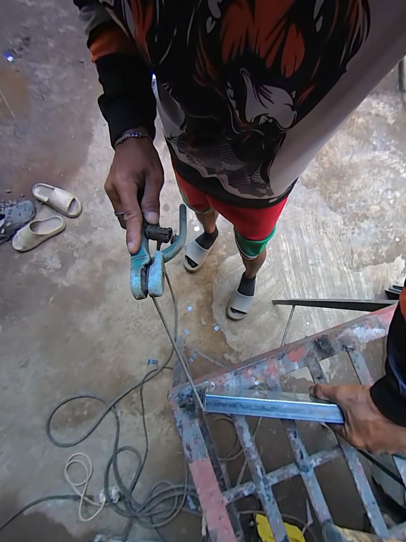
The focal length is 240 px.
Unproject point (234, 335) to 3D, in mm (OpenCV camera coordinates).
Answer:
(172, 348, 1282)

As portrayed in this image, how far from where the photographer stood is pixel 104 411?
1.192m

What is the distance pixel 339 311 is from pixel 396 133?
3.836 feet

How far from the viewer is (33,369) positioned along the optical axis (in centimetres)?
122.0

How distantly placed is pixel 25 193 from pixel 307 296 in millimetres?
1771

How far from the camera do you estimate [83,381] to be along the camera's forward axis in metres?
1.218

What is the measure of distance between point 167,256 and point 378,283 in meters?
1.459

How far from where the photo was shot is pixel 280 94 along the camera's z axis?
0.226 m

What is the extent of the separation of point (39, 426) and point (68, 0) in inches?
114.01

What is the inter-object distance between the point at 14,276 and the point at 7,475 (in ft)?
3.183

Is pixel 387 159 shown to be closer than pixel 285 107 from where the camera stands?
No

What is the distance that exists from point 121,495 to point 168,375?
21.97 inches

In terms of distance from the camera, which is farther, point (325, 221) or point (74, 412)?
point (325, 221)

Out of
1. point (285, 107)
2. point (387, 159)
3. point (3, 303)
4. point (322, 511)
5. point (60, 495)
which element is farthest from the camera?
point (387, 159)

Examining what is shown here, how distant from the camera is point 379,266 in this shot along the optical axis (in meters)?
1.339

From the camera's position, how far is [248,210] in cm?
62.8

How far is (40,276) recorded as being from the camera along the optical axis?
1330mm

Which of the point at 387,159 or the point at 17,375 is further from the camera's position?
the point at 387,159

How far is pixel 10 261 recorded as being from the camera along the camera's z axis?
135.2 centimetres

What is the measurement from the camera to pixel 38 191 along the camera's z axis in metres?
1.405

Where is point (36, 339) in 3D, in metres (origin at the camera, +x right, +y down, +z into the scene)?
(-0.877, 0.361, 1.260)

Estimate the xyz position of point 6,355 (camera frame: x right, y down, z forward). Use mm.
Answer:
(-1008, 435, 1222)

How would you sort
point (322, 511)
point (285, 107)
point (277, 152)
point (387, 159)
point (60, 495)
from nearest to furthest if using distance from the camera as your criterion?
1. point (285, 107)
2. point (277, 152)
3. point (322, 511)
4. point (60, 495)
5. point (387, 159)
